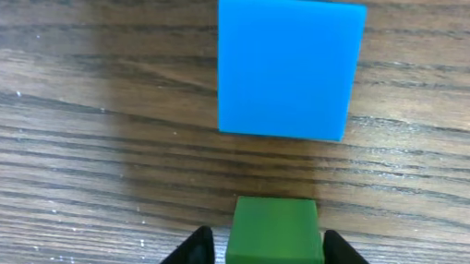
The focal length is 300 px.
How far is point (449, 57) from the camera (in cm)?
8.0
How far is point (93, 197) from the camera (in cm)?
10.3
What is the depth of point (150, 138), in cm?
9.3
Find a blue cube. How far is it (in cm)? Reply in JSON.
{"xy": [288, 66], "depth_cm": 5.7}
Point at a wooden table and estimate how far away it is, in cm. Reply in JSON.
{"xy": [64, 166], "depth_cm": 9.8}
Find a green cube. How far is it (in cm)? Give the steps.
Location: (273, 249)
Opposite edges: (225, 255), (323, 255)
Apparent size = 323 - 225 = 98 px
Actual size ~ 2.6 cm
Distance = focal length * actual size / apparent size = 300 * 2.6 / 98 = 8.0 cm
